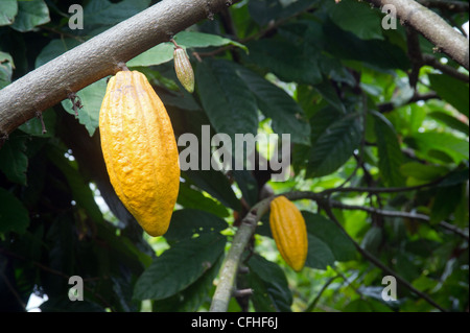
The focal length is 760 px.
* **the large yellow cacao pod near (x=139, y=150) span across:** 0.09 meters
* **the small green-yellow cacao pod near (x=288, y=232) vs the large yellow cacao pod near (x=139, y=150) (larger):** the large yellow cacao pod
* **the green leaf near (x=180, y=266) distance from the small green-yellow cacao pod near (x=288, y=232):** 0.21 meters
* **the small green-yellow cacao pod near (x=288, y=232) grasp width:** 0.06 meters
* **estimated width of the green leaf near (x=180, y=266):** 0.07 meters
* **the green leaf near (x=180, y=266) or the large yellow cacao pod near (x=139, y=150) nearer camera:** the large yellow cacao pod
